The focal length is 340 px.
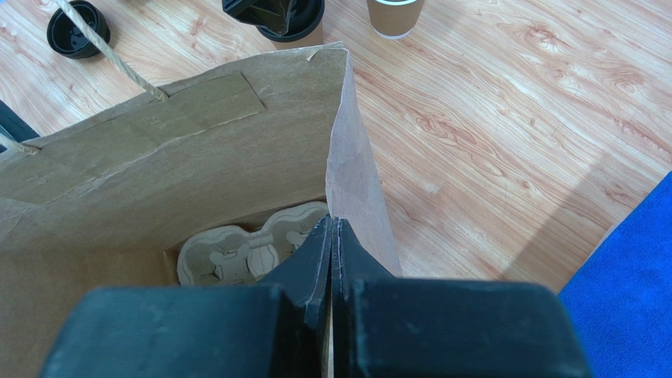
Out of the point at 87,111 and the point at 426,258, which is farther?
the point at 87,111

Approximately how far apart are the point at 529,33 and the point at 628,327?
37.4 centimetres

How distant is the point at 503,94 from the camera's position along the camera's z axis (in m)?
0.45

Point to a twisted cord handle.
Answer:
(108,52)

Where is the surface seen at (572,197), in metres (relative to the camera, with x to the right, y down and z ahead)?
(0.299, 0.012, 0.417)

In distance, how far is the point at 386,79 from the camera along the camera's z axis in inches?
18.50

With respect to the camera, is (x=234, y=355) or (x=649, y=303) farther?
(x=649, y=303)

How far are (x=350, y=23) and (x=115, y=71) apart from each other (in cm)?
37.2

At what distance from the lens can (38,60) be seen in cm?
54.4

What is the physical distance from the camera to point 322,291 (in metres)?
0.08

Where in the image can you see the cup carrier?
(229, 256)

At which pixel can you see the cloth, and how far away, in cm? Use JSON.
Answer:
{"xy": [631, 275], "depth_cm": 28.5}

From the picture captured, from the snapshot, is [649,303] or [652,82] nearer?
[649,303]

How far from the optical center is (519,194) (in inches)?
16.73

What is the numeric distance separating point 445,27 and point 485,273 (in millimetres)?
336

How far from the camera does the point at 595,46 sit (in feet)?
1.45

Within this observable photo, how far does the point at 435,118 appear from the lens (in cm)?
45.3

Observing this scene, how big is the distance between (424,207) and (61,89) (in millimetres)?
584

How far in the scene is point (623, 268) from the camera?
28.9 centimetres

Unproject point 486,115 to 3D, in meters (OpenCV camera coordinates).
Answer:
(0.205, -0.095, 0.446)

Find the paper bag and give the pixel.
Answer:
(158, 157)
